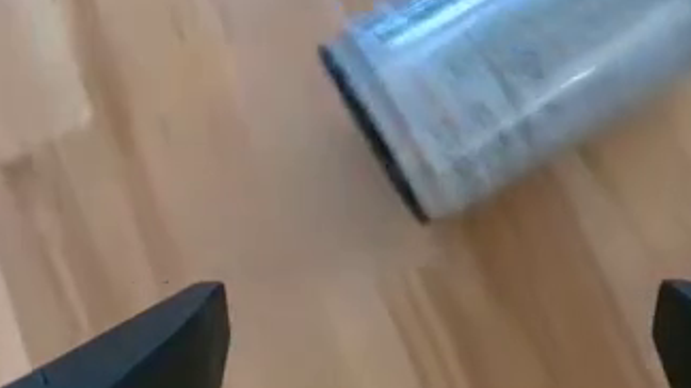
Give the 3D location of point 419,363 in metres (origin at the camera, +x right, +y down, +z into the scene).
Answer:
(0.021, 0.048, 0.196)

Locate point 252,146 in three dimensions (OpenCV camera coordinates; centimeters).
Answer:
(-2.8, -1.5, 21.7)

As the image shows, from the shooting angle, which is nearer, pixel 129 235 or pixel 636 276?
pixel 636 276

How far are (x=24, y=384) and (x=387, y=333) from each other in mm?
135

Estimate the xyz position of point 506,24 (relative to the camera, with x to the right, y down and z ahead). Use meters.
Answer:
(0.037, -0.039, 0.158)

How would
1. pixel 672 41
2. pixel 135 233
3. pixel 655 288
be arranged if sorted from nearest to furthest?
pixel 672 41 < pixel 655 288 < pixel 135 233

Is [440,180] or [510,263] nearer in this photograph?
[440,180]

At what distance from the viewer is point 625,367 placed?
0.614ft

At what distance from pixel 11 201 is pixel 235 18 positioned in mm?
92

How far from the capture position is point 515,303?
0.195 m

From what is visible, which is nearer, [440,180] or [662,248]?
[440,180]

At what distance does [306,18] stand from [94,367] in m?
0.165

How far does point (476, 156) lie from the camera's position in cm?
16.2

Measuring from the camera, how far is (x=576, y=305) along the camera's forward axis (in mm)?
192

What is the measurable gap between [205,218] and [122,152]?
36 mm

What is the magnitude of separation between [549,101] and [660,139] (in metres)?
0.058

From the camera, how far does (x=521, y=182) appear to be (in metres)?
0.202

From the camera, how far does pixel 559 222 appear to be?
0.198 meters

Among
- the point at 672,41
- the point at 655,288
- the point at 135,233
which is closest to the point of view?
the point at 672,41

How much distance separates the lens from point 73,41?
0.766 ft

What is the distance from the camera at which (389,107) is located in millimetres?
159

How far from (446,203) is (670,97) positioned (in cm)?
8.5

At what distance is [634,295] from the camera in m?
0.191
